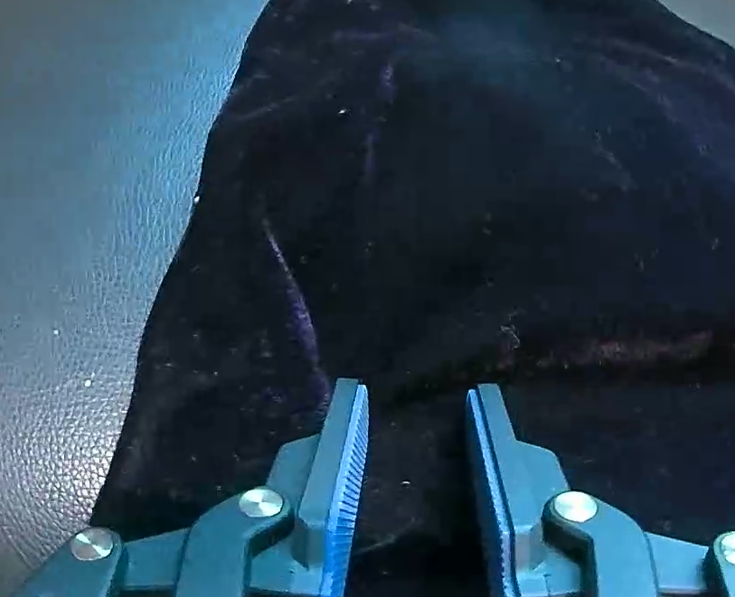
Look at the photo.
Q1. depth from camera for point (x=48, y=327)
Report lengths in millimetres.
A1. about 130 mm

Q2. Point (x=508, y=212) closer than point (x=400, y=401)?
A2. no

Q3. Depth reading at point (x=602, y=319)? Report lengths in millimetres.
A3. about 153 mm

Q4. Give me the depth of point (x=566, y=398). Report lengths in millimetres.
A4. about 146 mm

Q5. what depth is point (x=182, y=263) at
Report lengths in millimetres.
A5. about 144 mm

